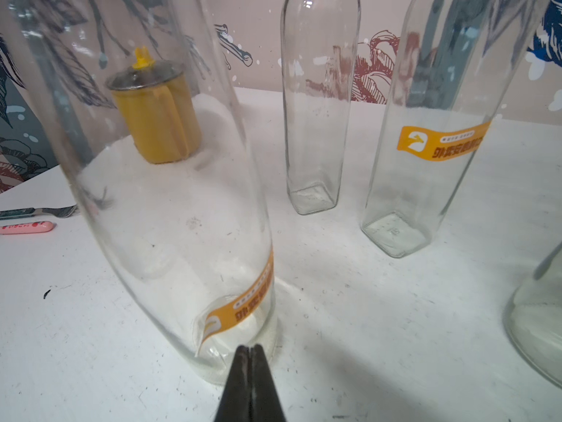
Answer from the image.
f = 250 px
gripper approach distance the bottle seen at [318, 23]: 0.17 m
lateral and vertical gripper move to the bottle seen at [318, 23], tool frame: right by 0.05 m, up by 0.13 m
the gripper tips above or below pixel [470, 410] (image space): above
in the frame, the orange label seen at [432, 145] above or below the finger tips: above
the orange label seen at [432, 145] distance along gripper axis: 0.11 m
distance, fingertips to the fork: 0.40 m
